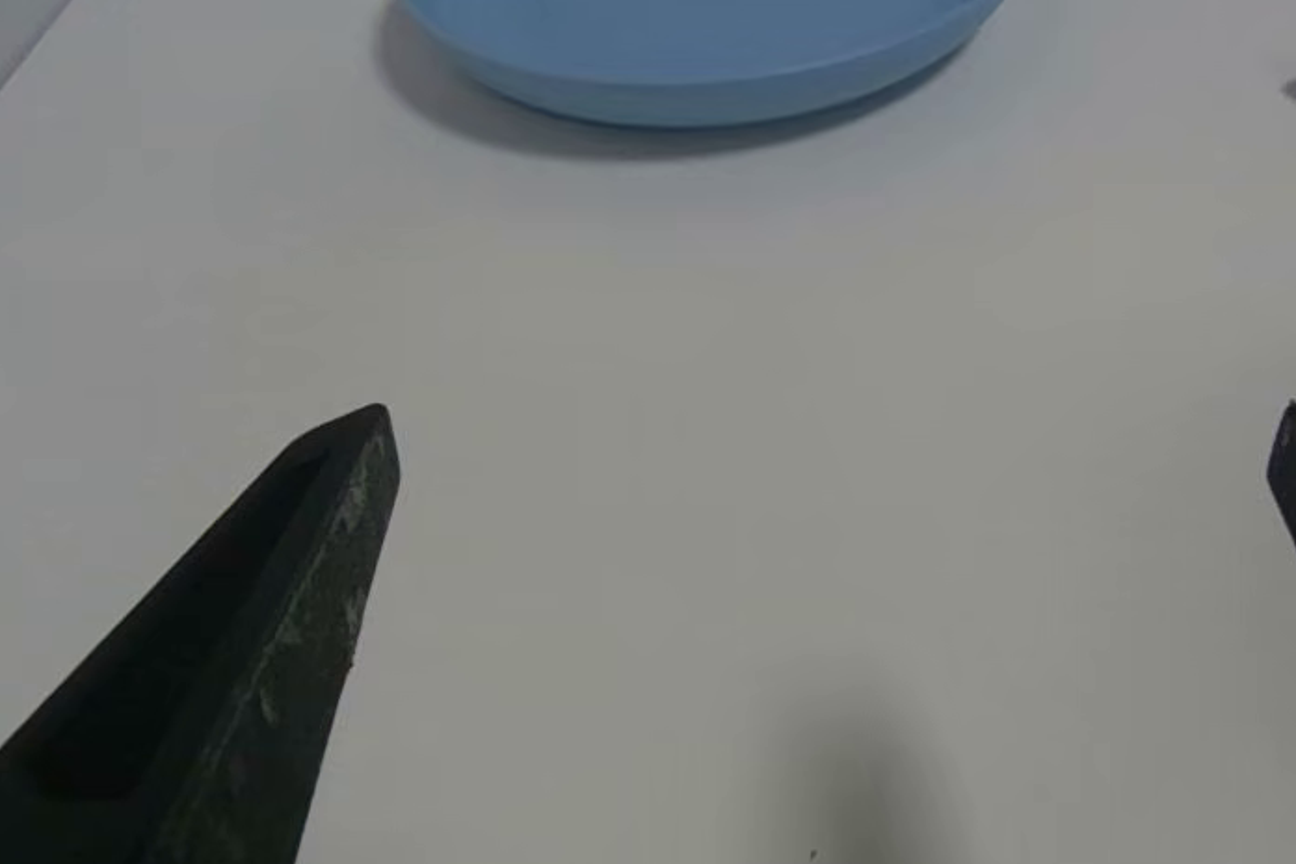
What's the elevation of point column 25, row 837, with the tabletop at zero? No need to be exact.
Roughly 12 centimeters.

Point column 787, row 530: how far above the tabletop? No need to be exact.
Roughly 0 centimeters.

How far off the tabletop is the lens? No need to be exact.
Roughly 18 centimeters.

